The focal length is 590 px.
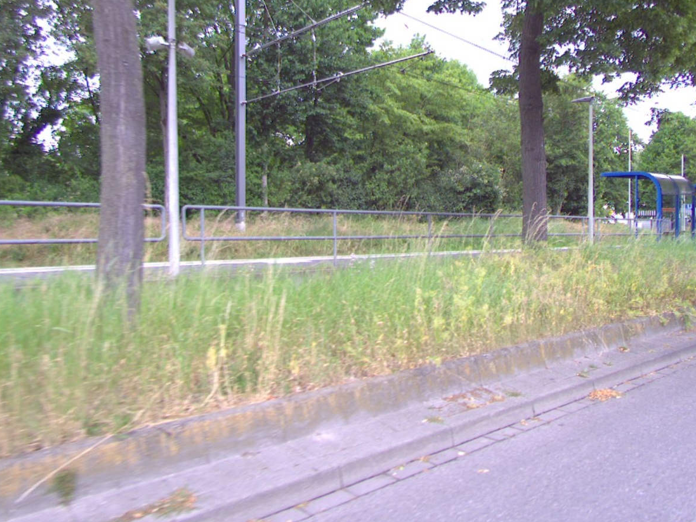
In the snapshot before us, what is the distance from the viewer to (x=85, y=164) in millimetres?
21533

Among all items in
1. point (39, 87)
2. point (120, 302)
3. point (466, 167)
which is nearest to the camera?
point (120, 302)

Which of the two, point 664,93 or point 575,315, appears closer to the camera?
point 575,315

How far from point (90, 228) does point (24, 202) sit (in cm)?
1191

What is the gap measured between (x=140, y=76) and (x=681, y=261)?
26.0ft

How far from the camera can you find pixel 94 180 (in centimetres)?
2147

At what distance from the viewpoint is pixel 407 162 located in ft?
93.6

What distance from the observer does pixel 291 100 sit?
76.4 feet

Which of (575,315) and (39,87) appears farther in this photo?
(39,87)

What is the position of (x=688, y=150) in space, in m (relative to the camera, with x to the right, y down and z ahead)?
(33.44, -10.41, 56.38)

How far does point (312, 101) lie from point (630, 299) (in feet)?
60.7

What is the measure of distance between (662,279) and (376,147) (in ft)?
67.5

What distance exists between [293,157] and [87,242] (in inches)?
412

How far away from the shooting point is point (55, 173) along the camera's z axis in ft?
75.2

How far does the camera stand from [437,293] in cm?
601

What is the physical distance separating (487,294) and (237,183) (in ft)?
55.1

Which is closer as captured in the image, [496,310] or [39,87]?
[496,310]

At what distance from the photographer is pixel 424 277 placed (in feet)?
20.4

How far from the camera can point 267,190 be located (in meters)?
24.8

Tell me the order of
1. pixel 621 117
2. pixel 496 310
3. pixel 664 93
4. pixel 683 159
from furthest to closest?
1. pixel 683 159
2. pixel 621 117
3. pixel 664 93
4. pixel 496 310

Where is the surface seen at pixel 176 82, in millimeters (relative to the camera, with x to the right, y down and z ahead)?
(-2312, -2322, 7849)

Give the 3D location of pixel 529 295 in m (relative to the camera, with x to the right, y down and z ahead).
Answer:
(1.97, 0.35, 6.32)

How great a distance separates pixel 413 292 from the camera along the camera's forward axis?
4.88 m
